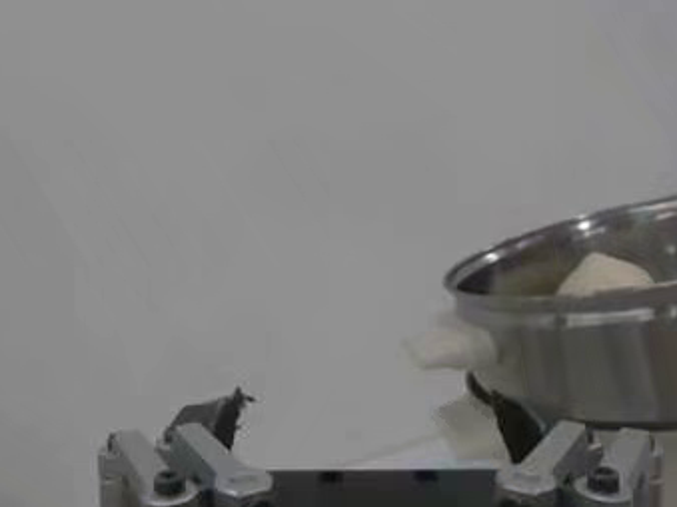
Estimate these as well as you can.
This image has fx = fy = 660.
### Depth reading at the surface at (366, 196), in cm? Leave out the unit.
69.4

### need distance the surface at (96, 282) to the surface at (482, 168)
(in cm) Leave out the unit.
41.9

### So how far away from us is the surface at (316, 396) in this picture, in cm? Leave out the unit.
71.4

### What is the true 3D distance from the surface at (524, 186) to the surface at (92, 288), in cm? Leave out the unit.
46.6

